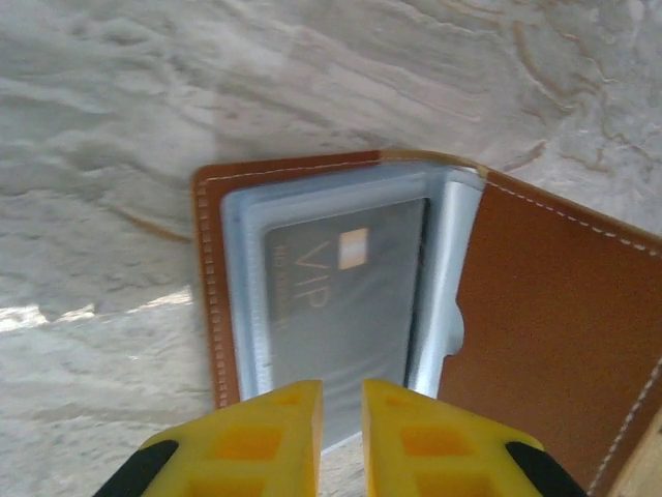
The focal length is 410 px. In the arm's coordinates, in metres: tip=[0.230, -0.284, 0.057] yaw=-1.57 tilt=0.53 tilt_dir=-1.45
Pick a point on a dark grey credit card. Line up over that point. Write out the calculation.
Dark grey credit card: at (341, 271)
Spot straight below the gripper: (294, 343)
Offset right in the image: about 0.014 m
Offset up in the image: about 0.019 m
Image right, in the arm's axes = (cos(yaw), sin(yaw)) = (cos(-1.57), sin(-1.57)) = (0.001, -1.000)
Image up, in the arm's axes = (-sin(yaw), cos(yaw)) = (1.000, 0.001)
Move = offset right * image right + offset up * image up = 0.014 * (0.001, -1.000) + 0.019 * (1.000, 0.001) = (0.019, -0.014) m
New position = tip + move = (0.230, -0.284) + (0.019, -0.014) = (0.249, -0.298) m
Distance to move = sqrt(0.019^2 + (-0.014)^2) = 0.024 m
Already lined up (within 0.02 m)? 0.024 >= 0.02, so no
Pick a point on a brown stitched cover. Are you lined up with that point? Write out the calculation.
Brown stitched cover: at (557, 361)
Spot straight below the gripper: (294, 343)
Offset right in the image: about 0.050 m
Offset up in the image: about 0.004 m
Image right, in the arm's axes = (cos(yaw), sin(yaw)) = (cos(-1.57), sin(-1.57)) = (0.001, -1.000)
Image up, in the arm's axes = (-sin(yaw), cos(yaw)) = (1.000, 0.001)
Move = offset right * image right + offset up * image up = 0.050 * (0.001, -1.000) + 0.004 * (1.000, 0.001) = (0.004, -0.050) m
New position = tip + move = (0.230, -0.284) + (0.004, -0.050) = (0.234, -0.334) m
Distance to move = sqrt(0.004^2 + (-0.050)^2) = 0.050 m
Lined up (within 0.02 m)? 0.050 >= 0.02, so no
